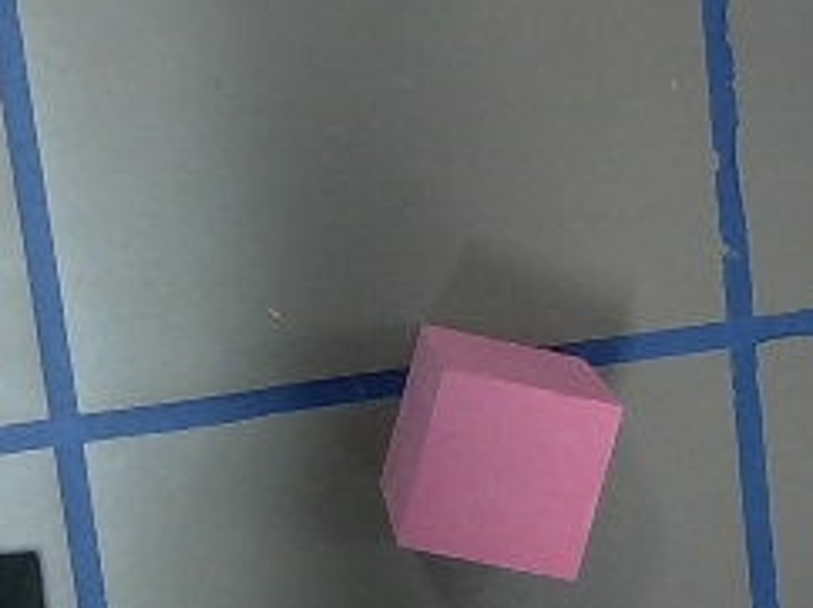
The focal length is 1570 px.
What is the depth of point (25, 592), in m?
0.136
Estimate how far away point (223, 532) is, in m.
0.543
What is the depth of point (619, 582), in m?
0.561
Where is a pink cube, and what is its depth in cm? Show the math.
Position in the image: (505, 428)
Edge pixels: (473, 560), (526, 348)
Apparent span = √((526 − 473)² + (560 − 348)²) = 219 px
Real span ≈ 7.1 cm
Depth = focal length × real span ÷ apparent span = 1570 × 7.1 ÷ 219 = 50.9 cm
